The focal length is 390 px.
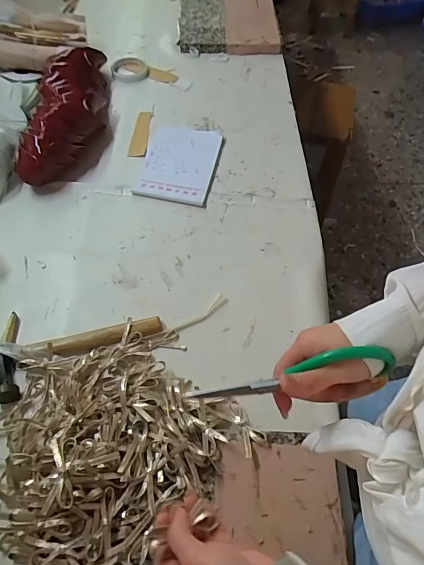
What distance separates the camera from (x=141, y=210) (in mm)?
748

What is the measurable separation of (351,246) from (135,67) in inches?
42.86

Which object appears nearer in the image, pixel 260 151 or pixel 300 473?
pixel 300 473

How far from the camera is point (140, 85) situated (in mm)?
1006

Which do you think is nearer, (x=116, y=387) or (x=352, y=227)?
(x=116, y=387)

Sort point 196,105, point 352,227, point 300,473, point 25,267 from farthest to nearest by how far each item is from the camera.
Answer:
point 352,227 > point 196,105 > point 25,267 > point 300,473

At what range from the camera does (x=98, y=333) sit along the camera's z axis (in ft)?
1.940

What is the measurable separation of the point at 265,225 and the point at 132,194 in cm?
27.1

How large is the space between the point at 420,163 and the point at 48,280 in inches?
76.84

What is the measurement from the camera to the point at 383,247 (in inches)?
65.86

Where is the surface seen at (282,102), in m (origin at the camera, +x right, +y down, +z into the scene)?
(0.174, -0.444, 0.961)

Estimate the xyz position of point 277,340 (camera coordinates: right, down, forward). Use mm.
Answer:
(103, 91, 611)

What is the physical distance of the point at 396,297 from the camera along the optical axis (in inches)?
14.21

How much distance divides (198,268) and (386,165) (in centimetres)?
163.1

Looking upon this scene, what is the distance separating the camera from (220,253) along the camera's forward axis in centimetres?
70.3

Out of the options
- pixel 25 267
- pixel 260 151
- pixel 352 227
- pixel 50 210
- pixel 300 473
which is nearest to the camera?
pixel 300 473

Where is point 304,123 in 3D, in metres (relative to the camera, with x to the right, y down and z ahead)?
(0.321, -0.548, 1.342)

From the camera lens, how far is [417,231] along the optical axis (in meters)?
1.711

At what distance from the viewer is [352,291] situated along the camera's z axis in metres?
1.529

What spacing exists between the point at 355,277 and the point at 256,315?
1.067 metres

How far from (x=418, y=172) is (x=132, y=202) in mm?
1700

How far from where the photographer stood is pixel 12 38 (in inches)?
38.16

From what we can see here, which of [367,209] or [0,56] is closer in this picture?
[0,56]
